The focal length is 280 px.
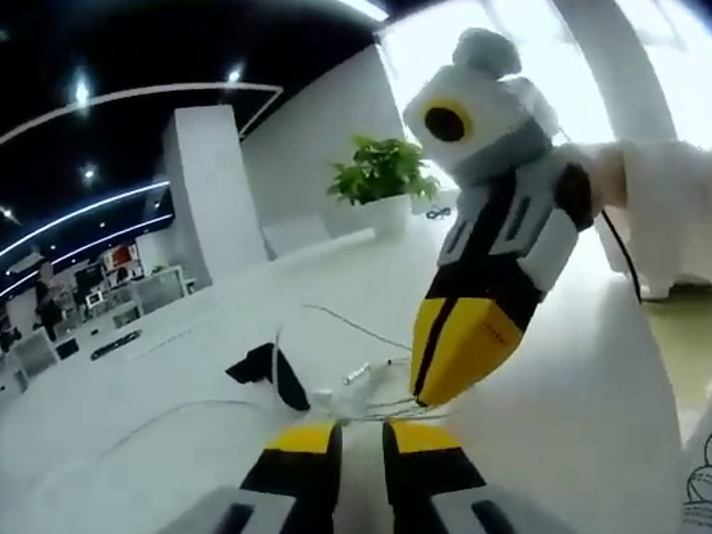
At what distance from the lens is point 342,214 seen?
9.280 feet

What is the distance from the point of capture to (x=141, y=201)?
3779 millimetres

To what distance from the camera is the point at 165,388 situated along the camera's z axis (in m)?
0.23

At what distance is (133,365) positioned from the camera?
31.9cm

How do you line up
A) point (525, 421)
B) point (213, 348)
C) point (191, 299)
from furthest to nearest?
1. point (191, 299)
2. point (213, 348)
3. point (525, 421)

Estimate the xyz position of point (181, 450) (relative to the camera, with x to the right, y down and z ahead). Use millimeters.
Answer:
(-126, 127, 137)

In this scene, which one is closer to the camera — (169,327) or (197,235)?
(169,327)

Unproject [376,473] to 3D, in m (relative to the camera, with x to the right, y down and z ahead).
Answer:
(0.010, 0.099, 0.108)

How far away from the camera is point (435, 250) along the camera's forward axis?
1.933 feet

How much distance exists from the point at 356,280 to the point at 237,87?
2878mm

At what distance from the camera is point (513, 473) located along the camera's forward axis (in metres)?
0.08

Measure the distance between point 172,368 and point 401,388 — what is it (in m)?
0.29

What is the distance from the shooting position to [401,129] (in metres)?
2.21

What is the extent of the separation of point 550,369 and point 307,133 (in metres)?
3.09

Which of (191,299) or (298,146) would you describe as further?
(298,146)

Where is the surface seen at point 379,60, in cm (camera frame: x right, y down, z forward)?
(20.9, -191.9, 206.3)

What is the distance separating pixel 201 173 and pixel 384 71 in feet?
6.33

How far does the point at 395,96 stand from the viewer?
2129mm

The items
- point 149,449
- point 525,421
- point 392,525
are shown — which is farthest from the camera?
point 149,449

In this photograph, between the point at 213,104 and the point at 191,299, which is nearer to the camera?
the point at 191,299

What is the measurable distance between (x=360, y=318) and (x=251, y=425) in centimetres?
18.0

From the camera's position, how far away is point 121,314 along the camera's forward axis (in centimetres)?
164.5

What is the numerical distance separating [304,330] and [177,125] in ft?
9.16
